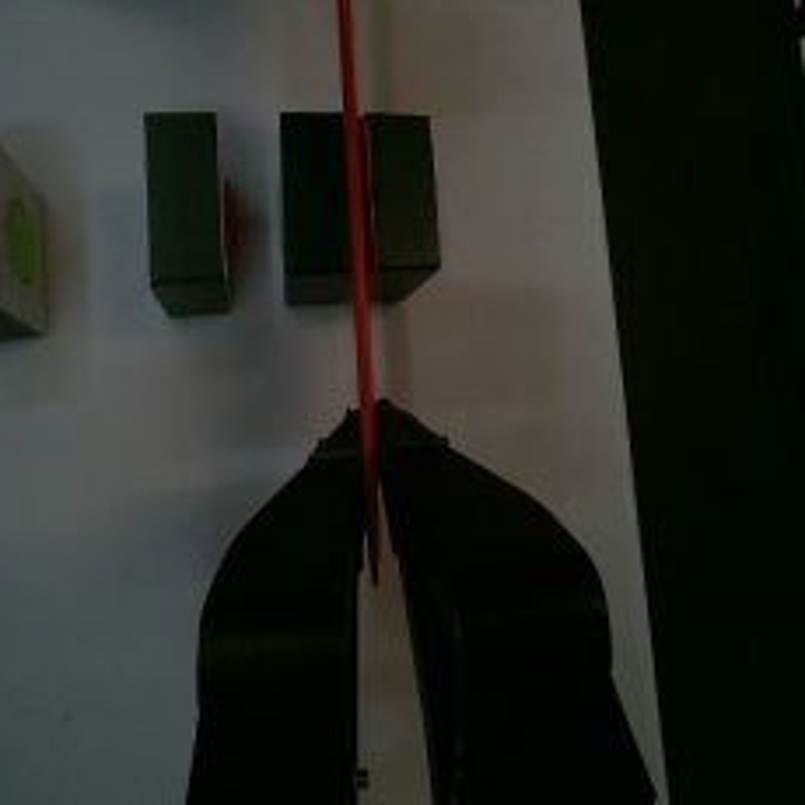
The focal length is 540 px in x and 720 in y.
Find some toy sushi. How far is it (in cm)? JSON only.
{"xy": [316, 208], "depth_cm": 13.3}
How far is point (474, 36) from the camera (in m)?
0.183
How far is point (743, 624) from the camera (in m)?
0.175
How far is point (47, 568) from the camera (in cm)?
15.0
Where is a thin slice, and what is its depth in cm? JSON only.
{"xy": [190, 211], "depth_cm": 12.7}
